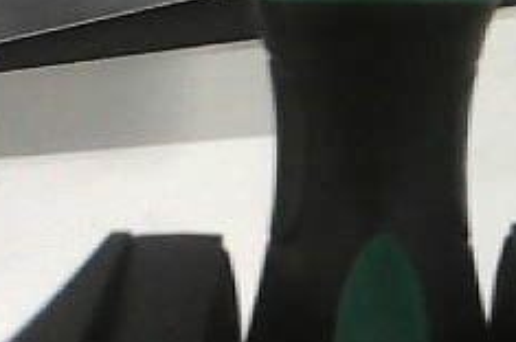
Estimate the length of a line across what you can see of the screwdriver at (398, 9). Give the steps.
True size ≈ 2.3 cm
Edges: (257, 6), (490, 11)
Size in pixels = √((490 - 257)² + (11 - 6)²) = 233 px
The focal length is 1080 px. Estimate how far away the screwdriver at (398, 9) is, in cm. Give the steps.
Depth = focal length × true size / size in pixels = 1080 × 2.3 / 233 = 10.7 cm
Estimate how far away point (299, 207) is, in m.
0.104
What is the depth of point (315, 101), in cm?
10.3
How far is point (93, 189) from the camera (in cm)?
65.7
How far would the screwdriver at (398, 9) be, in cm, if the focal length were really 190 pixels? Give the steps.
Depth = focal length × true size / size in pixels = 190 × 2.3 / 233 = 1.9 cm
